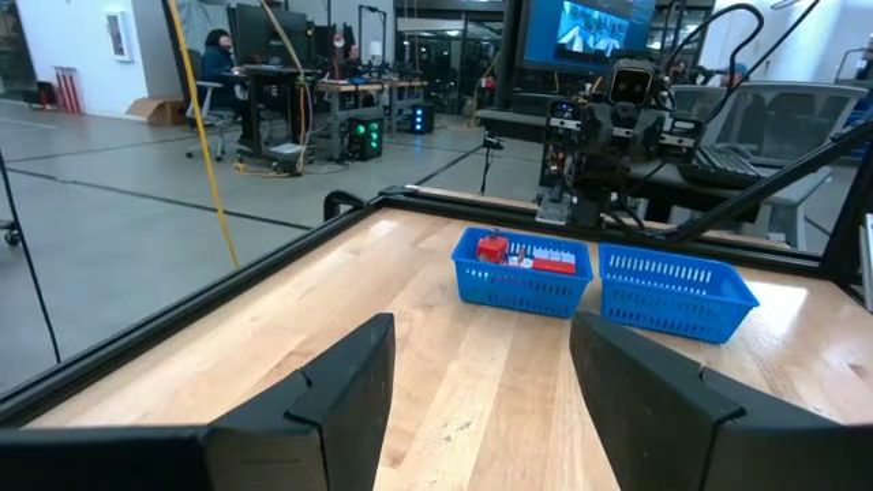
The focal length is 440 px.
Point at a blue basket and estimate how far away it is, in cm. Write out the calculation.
Position in the image: (674, 293)
Endpoints: (601, 279), (751, 309)
Size in the image = sqrt((751 - 601)**2 + (309 - 279)**2) = 153 px
Real size ~ 14.0 cm
Depth = focal length * real size / size in the image = 440 * 14.0 / 153 = 40.3 cm
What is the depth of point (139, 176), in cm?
376.3
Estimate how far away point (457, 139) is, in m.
5.640
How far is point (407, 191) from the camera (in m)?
0.854
